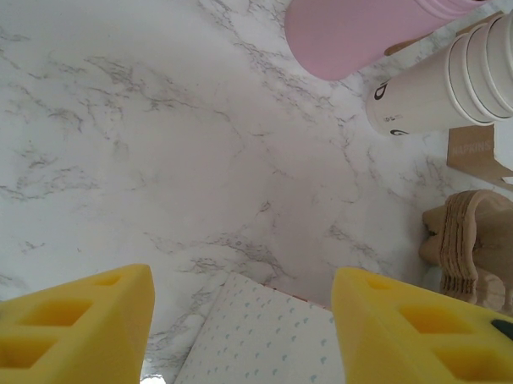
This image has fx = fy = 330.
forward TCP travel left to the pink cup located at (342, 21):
10.1 in
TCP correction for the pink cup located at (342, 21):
3.3 in to the right; 2.1 in up
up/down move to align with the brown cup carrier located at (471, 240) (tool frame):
5.6 in down
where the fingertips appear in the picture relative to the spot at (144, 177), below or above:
below
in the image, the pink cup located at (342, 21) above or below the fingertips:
above
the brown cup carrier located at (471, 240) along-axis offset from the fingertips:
7.8 in
